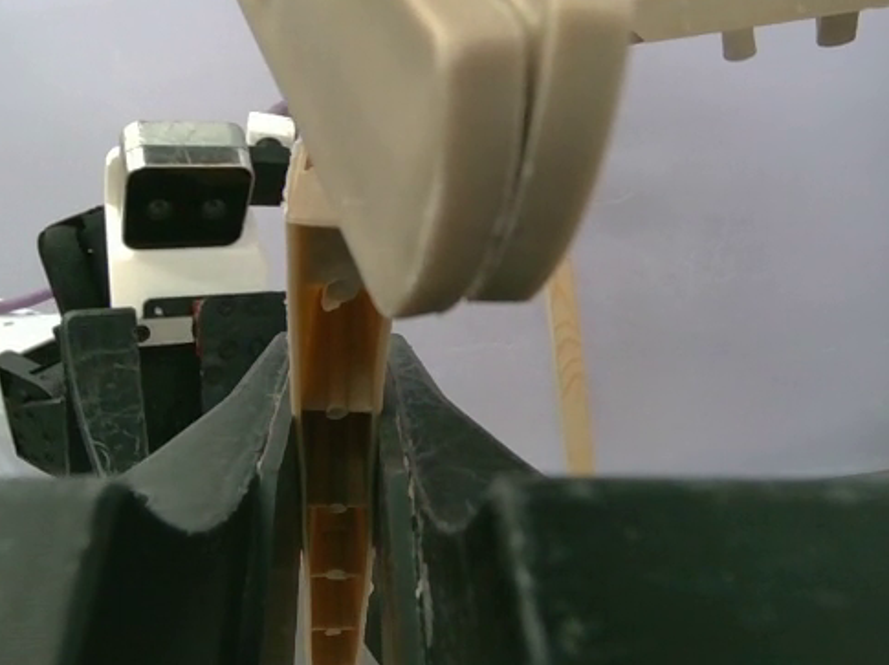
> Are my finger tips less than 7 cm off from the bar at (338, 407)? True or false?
true
